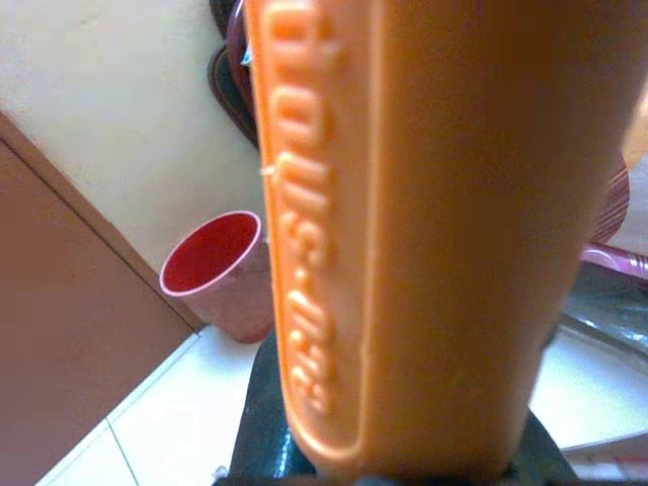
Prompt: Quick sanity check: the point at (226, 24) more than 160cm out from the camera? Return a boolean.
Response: false

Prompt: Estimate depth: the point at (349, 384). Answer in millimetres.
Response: ~64mm

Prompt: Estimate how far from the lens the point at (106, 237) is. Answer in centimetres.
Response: ~100.4cm

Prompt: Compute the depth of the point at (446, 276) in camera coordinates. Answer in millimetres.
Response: ~52mm

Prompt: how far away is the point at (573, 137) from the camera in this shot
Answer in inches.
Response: ~1.8in

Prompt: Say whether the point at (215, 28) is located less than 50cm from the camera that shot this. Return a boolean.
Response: false

